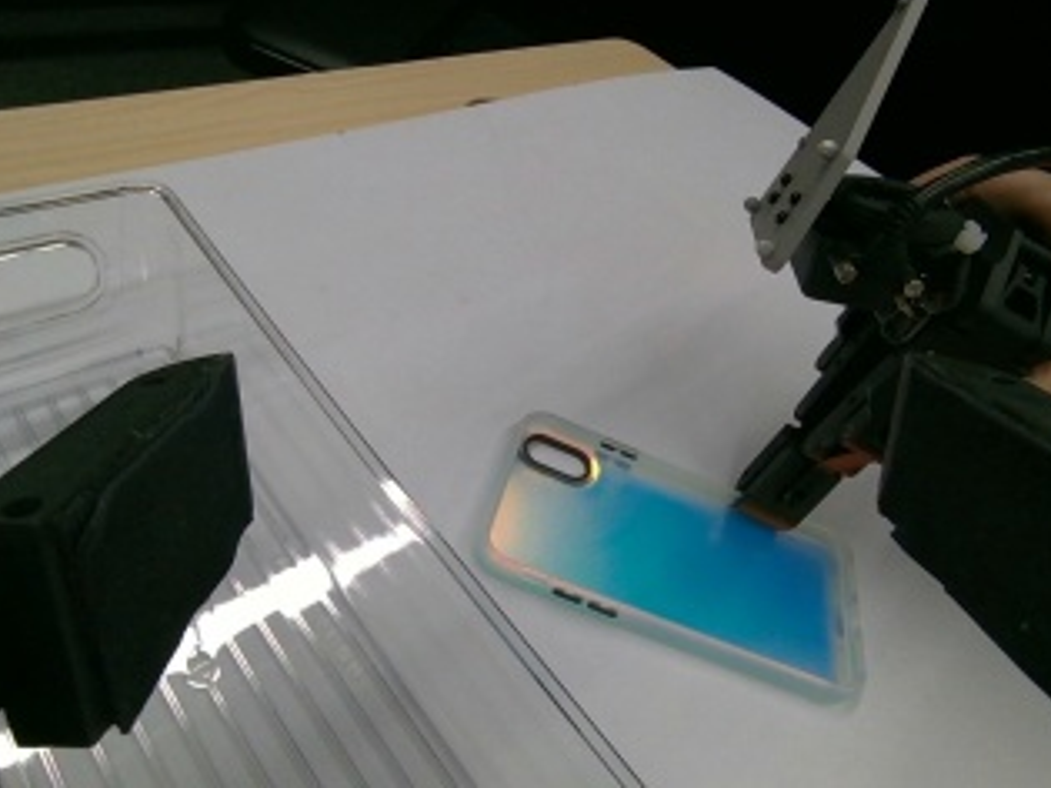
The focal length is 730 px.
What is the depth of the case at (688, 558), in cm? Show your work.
Actual span ≈ 14.8 cm
Endpoints: (501, 487), (857, 622)
Span in the image = √((857 − 501)² + (622 − 487)²) = 381 px
Distance = focal length × actual span ÷ span in the image = 730 × 14.8 ÷ 381 = 28.4 cm
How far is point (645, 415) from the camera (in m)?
0.325
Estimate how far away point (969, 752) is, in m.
0.255
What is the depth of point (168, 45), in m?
1.593
